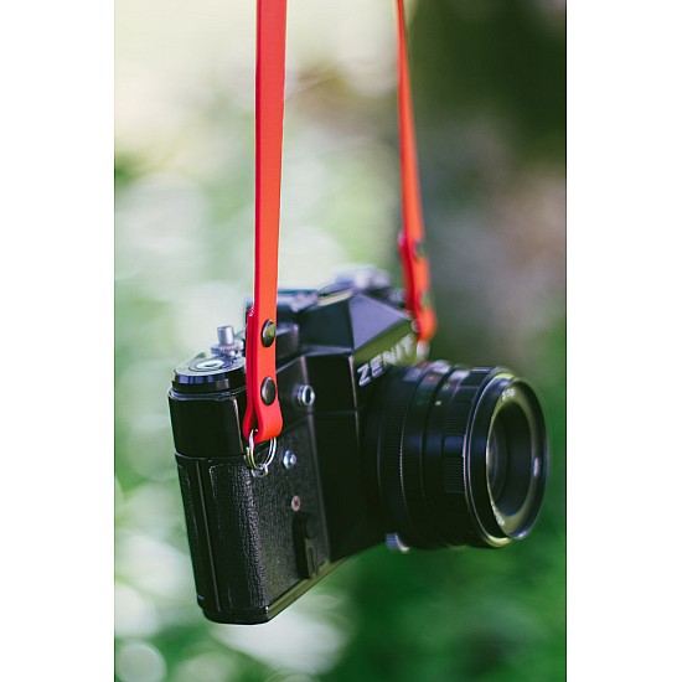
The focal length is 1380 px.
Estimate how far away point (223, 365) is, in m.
0.42
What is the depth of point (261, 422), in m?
0.41
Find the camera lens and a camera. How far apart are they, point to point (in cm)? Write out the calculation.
Camera lens: pixel (456, 455), depth ≈ 44.8 cm
Camera: pixel (347, 449), depth ≈ 46.4 cm
Offset across the image ≈ 3.5 cm
Depth offset = 46.4 - 44.8 = 1.6 cm
Total distance = sqrt(offset across the image^2 + depth offset^2) = sqrt(3.5^2 + 1.6^2) = 3.8 cm
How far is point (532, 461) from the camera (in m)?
0.48
